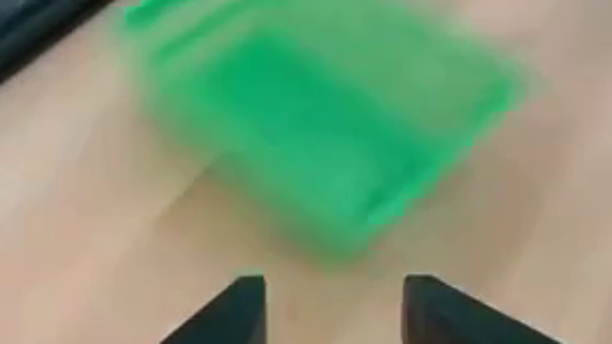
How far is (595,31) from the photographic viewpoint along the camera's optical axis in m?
0.430

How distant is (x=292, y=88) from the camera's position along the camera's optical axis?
369 millimetres

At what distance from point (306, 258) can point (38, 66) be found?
17.3 cm

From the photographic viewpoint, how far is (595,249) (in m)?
0.336

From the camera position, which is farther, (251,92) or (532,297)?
(251,92)

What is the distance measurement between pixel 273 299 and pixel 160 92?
0.369 feet

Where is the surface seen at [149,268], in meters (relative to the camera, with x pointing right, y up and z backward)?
(-0.067, -0.042, -0.299)

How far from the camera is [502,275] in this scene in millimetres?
320

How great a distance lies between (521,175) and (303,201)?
126 millimetres

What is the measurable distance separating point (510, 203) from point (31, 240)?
0.223 m

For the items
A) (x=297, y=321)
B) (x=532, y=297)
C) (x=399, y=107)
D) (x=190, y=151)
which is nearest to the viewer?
(x=297, y=321)

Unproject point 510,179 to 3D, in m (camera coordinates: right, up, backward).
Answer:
(0.101, -0.004, -0.354)

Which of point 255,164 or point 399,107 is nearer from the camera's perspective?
point 255,164

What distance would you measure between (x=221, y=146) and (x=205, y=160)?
1.7 centimetres

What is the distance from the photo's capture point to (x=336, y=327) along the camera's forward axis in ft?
0.966

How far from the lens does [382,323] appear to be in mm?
299

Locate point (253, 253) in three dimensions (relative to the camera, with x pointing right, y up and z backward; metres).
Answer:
(-0.023, -0.036, -0.310)

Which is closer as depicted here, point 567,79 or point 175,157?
point 175,157

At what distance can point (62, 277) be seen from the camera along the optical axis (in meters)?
0.291

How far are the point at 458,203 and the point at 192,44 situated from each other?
0.151 meters

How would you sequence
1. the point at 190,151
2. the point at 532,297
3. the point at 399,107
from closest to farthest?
the point at 532,297 → the point at 190,151 → the point at 399,107

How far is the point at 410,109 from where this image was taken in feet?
1.180

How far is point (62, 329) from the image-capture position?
0.911 feet
